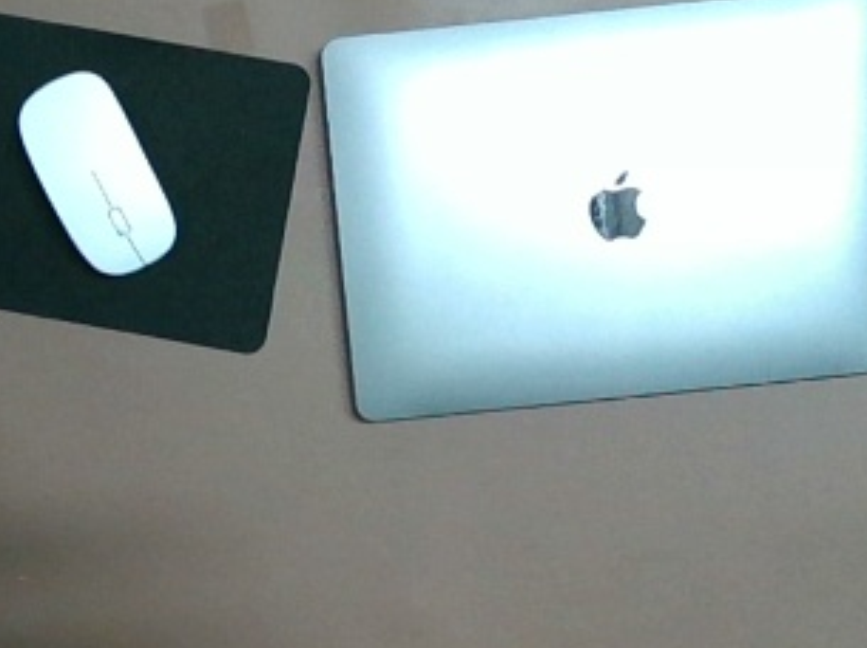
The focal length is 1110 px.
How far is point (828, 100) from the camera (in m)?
0.60
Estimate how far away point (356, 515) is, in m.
0.63
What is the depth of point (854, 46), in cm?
59.4
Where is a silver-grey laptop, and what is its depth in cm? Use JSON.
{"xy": [601, 203], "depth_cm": 60.4}
